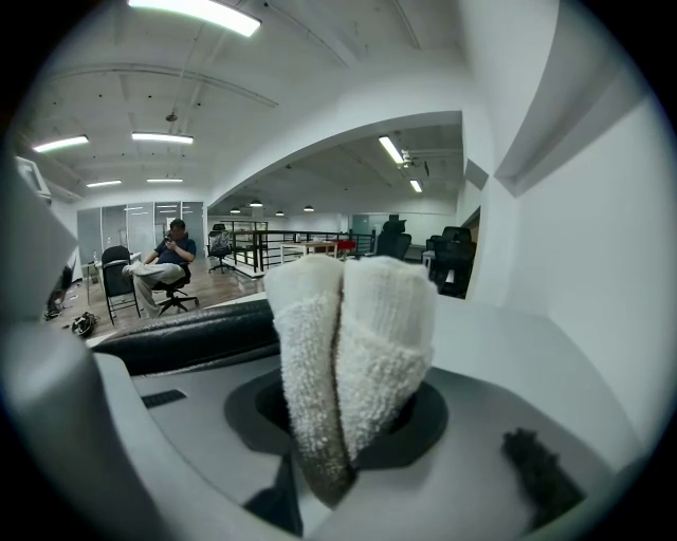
(1) Tell me the distance between the camera and the surface at (481, 241). Answer in cm. Number only.
Solution: 98
(2) Tell me the distance between the camera and the surface at (461, 149). Answer in cm. Number only.
Solution: 212
(3) Tell me the distance between the camera and the surface at (353, 130). Answer in cm. Number only.
Solution: 139
(4) Tell me the distance between the camera and the surface at (251, 160). Answer in cm. Number only.
Solution: 265
(5) Tell me the distance between the camera and the surface at (438, 201). Answer in cm. Number only.
Solution: 451
(6) Tell me the distance between the camera and the surface at (460, 142). Answer in cm. Number only.
Solution: 218
(7) distance from camera to the surface at (434, 184) in cm? Number only.
Solution: 444
